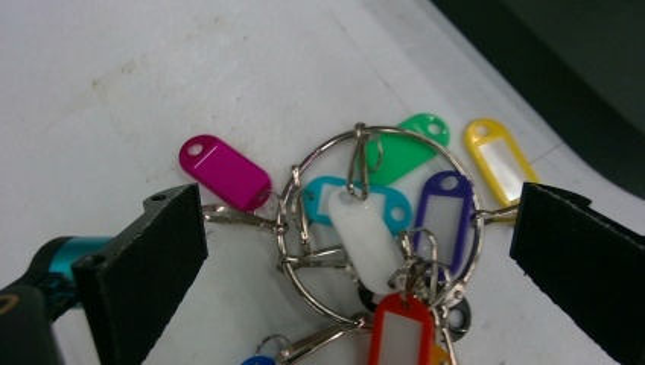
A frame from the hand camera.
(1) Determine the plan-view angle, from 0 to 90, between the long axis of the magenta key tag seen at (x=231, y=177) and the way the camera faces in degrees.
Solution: 52 deg
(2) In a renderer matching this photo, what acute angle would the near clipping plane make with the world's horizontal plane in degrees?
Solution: 16 deg
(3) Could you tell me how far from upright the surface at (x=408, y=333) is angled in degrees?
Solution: 70 deg
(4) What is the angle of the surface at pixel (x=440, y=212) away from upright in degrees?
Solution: 83 deg
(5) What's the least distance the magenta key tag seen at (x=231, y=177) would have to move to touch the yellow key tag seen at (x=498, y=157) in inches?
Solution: 4 inches
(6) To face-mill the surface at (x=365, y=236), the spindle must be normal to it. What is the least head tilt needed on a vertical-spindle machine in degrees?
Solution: 13 deg
